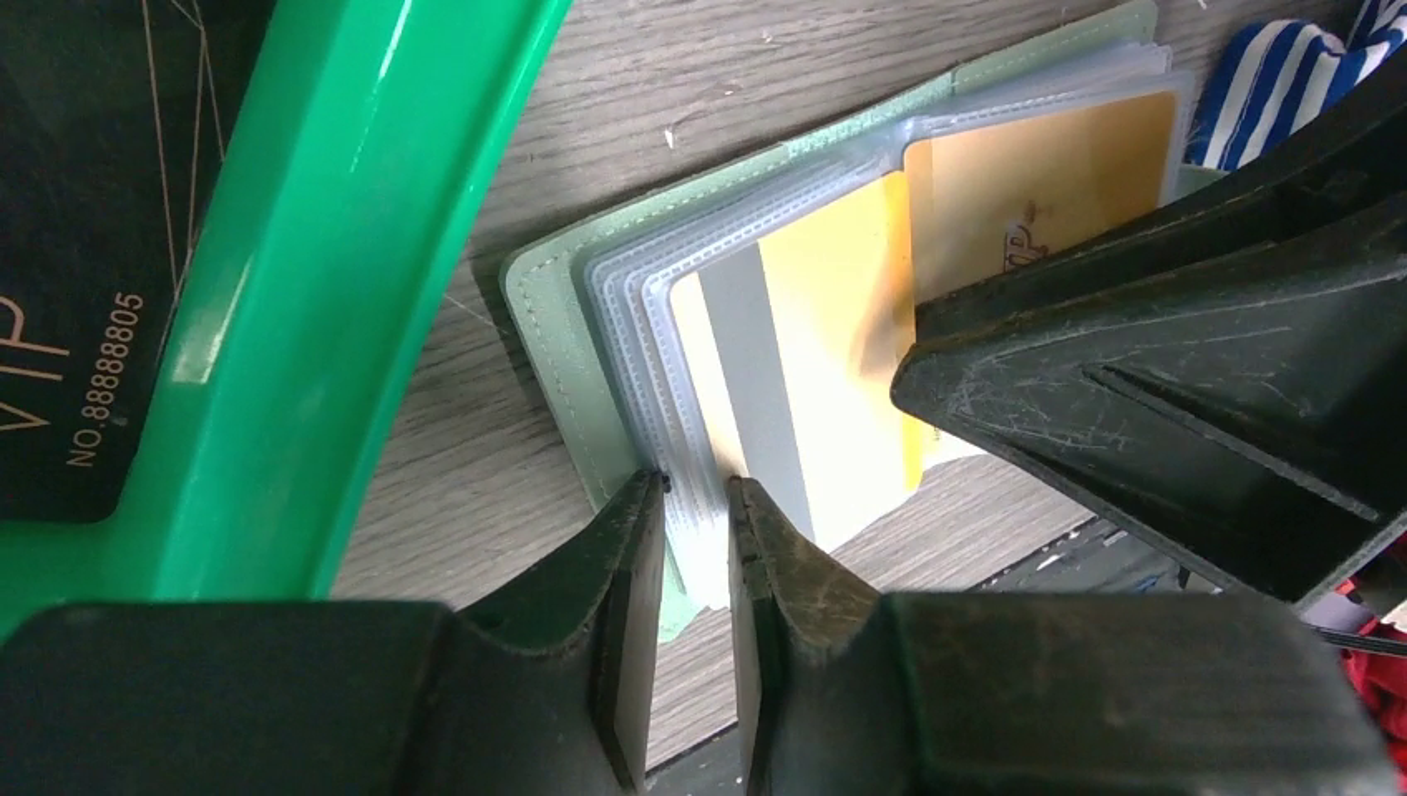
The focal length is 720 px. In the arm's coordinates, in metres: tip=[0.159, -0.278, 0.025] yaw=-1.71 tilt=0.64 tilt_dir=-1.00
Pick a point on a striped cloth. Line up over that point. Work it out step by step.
Striped cloth: pixel (1286, 70)
Where the gripper would land: (691, 488)
Gap right in the picture ≈ 0.162 m
Gap up in the picture ≈ 0.077 m
Picture right, in the arm's axes = (cos(yaw), sin(yaw)) = (cos(-1.71), sin(-1.71)) = (-0.139, -0.990)
Picture up, in the arm's axes = (-sin(yaw), cos(yaw)) = (0.990, -0.139)
Move = gap right * picture right + gap up * picture up = 0.162 * (-0.139, -0.990) + 0.077 * (0.990, -0.139) = (0.054, -0.171) m
Goal = tip + move = (0.159, -0.278) + (0.054, -0.171) = (0.213, -0.449) m
Length of the move = sqrt(0.054^2 + (-0.171)^2) = 0.179 m
Lined up before moving (within 0.02 m)? 0.179 >= 0.02, so no
